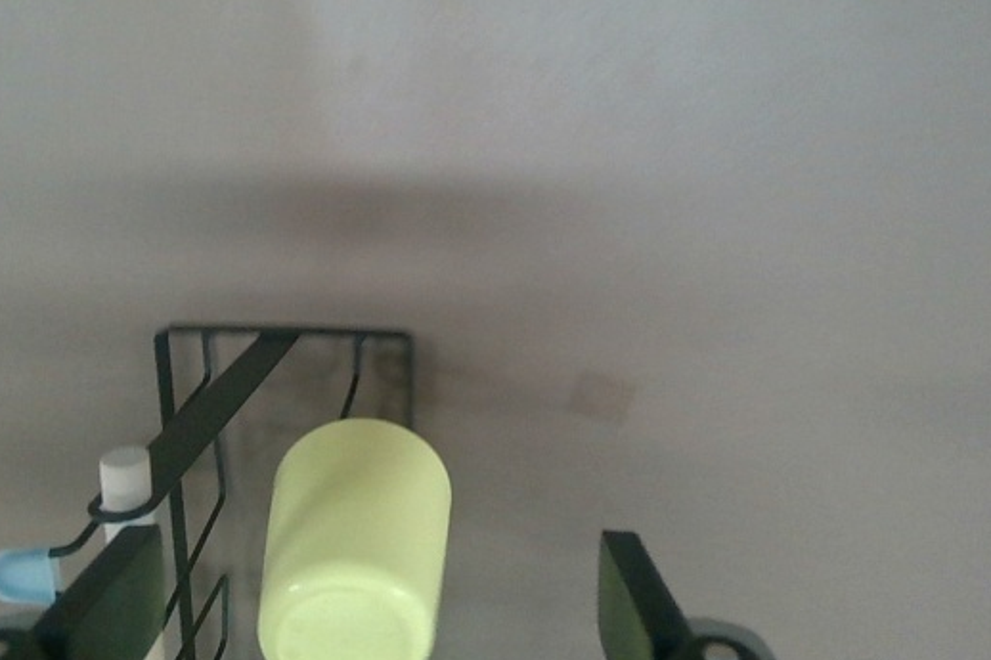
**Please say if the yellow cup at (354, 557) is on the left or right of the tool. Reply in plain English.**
The yellow cup at (354, 557)? left.

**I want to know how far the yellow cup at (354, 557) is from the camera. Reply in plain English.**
That's 0.226 m.

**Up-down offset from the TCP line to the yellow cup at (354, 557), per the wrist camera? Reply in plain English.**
0.033 m down relative to the gripper axis.

